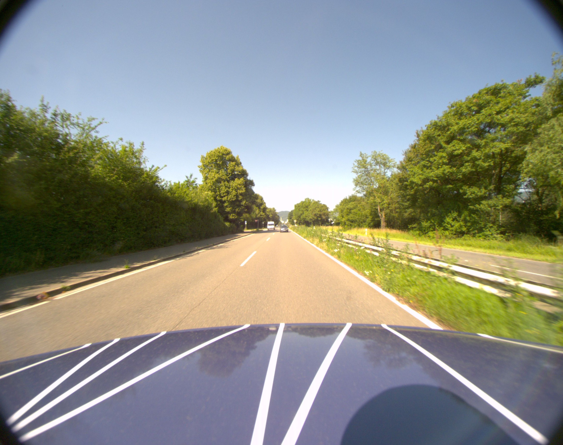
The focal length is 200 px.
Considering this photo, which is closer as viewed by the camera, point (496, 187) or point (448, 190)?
point (496, 187)

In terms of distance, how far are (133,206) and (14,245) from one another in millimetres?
5188

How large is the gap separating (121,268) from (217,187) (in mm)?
30689

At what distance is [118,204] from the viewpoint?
9.91 metres

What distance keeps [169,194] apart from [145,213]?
252 cm

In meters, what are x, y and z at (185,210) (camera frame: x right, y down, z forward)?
(-8.56, -1.26, 17.38)

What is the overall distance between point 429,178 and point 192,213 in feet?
75.1

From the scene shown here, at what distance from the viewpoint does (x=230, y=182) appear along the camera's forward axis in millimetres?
34220

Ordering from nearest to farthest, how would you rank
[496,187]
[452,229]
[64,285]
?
[64,285]
[496,187]
[452,229]

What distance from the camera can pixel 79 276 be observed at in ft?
22.0

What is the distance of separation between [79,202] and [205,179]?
26.7 meters

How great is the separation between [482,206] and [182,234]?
23417mm

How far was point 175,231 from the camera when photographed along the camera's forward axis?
1517 cm

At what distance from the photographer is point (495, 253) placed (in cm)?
1149

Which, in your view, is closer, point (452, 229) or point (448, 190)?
point (452, 229)

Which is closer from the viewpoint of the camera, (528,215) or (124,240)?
(124,240)

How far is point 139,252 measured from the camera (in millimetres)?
11467

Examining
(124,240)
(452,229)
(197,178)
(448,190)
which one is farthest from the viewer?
(197,178)

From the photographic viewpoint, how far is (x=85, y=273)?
277 inches

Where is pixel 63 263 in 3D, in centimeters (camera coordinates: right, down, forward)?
(-849, 151, 765)

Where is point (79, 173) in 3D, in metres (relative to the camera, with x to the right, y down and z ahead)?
(-7.83, -1.97, 7.61)

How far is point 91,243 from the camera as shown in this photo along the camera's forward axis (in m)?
8.78

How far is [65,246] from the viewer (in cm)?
766
